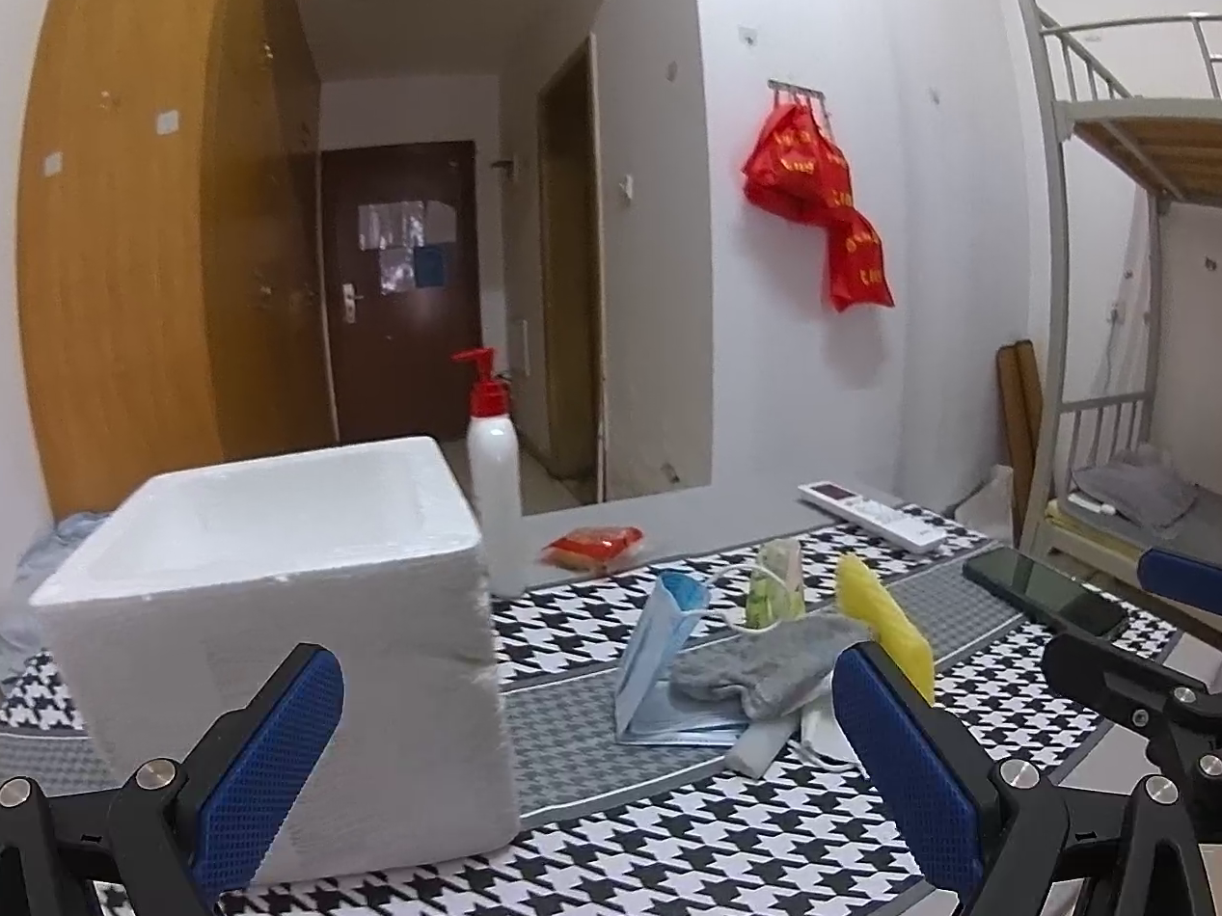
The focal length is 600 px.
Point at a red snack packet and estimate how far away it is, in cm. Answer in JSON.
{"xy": [595, 548], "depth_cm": 51.8}
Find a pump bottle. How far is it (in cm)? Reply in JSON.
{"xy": [492, 459], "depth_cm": 44.4}
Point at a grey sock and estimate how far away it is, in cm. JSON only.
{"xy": [759, 661], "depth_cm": 32.9}
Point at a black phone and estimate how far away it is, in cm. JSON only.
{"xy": [1044, 579], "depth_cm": 40.6}
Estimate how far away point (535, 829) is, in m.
0.252
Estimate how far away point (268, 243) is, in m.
1.875
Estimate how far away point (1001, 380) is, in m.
1.919
